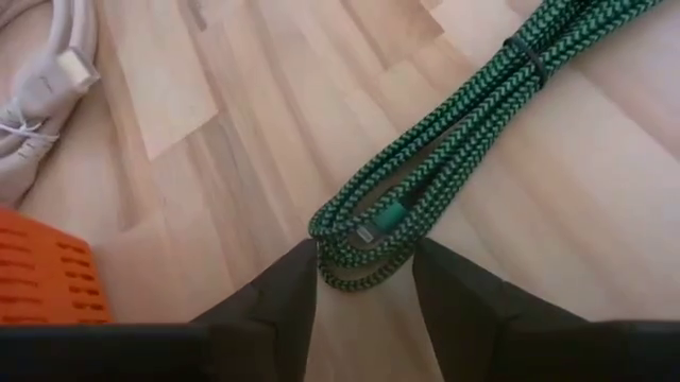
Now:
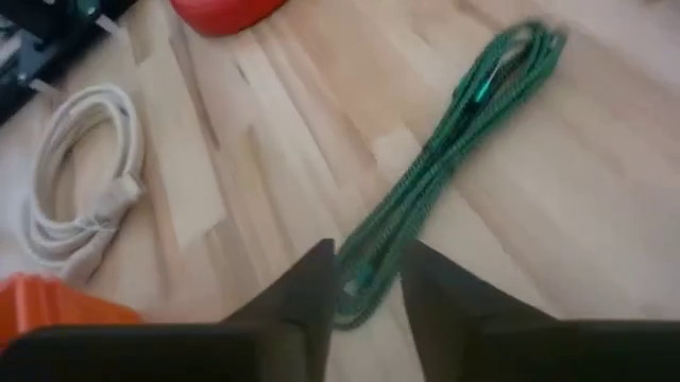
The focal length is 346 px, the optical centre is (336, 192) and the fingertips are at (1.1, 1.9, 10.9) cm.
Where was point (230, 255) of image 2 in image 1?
[223, 167]
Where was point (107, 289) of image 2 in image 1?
[48, 214]
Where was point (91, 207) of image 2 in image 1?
[16, 97]
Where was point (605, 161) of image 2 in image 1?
out of view
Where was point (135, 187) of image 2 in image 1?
[83, 72]
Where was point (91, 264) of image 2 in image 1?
[21, 182]
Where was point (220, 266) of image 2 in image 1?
[209, 182]
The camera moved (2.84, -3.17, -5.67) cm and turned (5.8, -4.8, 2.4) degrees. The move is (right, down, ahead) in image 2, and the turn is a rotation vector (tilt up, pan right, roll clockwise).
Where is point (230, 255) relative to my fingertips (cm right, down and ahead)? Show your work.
Same point in image 1: (223, 167)
Lens distortion: small
With the camera's turn undone = (223, 167) rotated by (-5.8, 4.8, -2.4) degrees = (254, 206)
Disparity in y = 206 − 255 = -49 px
Pixels from centre = 206 − 192 = 14 px
Depth = (focal length × move down − pixels from centre × move ahead) / disparity = (346 × (-3.17) − 14 × (-5.67)) / (-49) = (-1096.82 − (-79.38)) / (-49) = -1017.44 / (-49) = 20.8 cm
Right of the camera = (x − centre x) × depth / focal length = (230 − 336) × 20.8 / 346 = -6.4 cm
Down from the camera = (y − centre y) × depth / focal length = (255 − 192) × 20.8 / 346 = 3.8 cm
From the fingertips = (right, down, depth) − fingertips = (-6.4, 3.8, 20.8) − (1.1, 1.9, 10.9) = (-7.5, 1.9, 9.9) cm
Is that point where the fingertips would close? no
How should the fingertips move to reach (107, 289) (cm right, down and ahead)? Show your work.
Same point in image 1: (48, 214)
Lens distortion: small
With the camera's turn undone = (48, 214) rotated by (-5.8, 4.8, -2.4) degrees = (93, 258)
Disparity in y = 258 − 289 = -31 px
Pixels from centre = 258 − 192 = 66 px
Depth = (focal length × move down − pixels from centre × move ahead) / disparity = (346 × (-3.17) − 66 × (-5.67)) / (-31) = (-1096.82 − (-374.22)) / (-31) = -722.6 / (-31) = 23.3 cm
Right of the camera ≈ -15.6 cm
Down from the camera ≈ 6.6 cm
From the fingertips = (right, down, depth) − fingertips = (-15.6, 6.6, 23.3) − (1.1, 1.9, 10.9) = (-16.7, 4.7, 12.4) cm
Is that point where the fingertips would close? no
